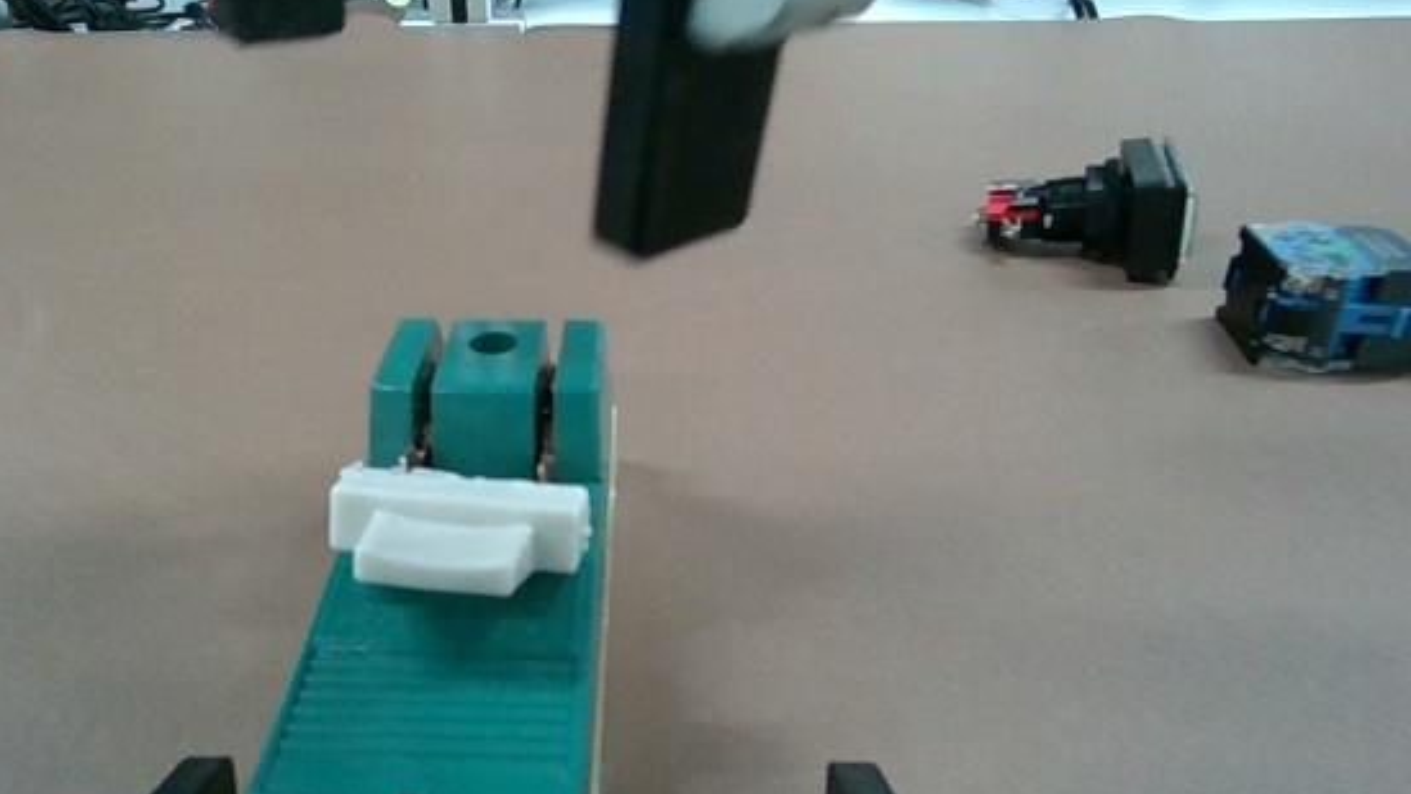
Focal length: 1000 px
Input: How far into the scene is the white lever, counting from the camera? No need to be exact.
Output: The depth at the white lever is 142 millimeters.
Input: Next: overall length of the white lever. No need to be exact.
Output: Judging from the image, the white lever is about 38 millimeters long.
